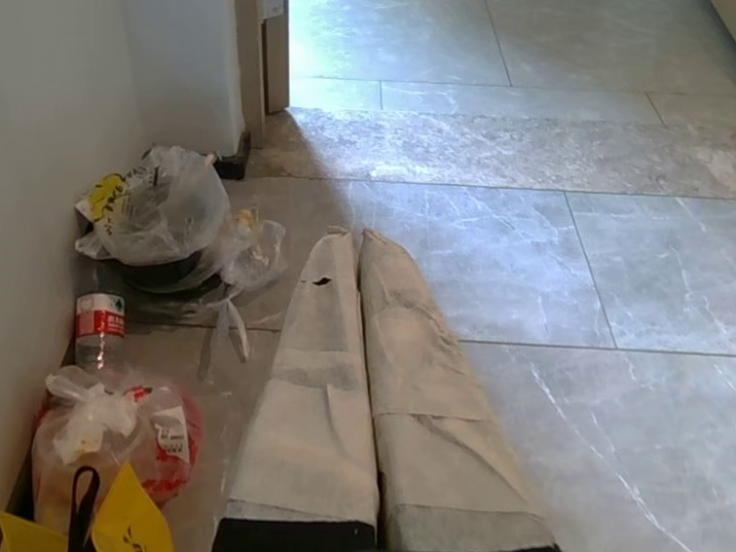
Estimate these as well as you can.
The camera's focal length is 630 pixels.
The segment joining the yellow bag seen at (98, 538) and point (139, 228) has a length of 42.7 centimetres.
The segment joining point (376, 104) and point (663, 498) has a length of 94.9 centimetres.
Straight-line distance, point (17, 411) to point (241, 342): 32.6 centimetres.
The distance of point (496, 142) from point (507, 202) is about 19.5 centimetres.
